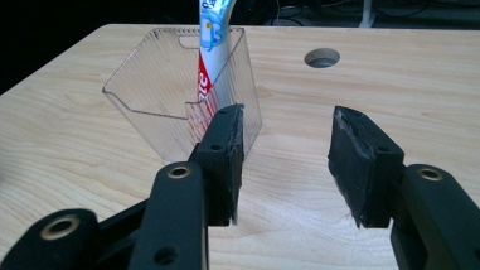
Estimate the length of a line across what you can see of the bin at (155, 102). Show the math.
Physical size ≈ 13.0 cm
Edges: (110, 98), (255, 87)
Size in pixels = √((255 - 110)² + (98 - 87)²) = 145 px
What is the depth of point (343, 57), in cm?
37.9
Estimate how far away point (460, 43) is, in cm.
35.3
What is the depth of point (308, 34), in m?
0.439
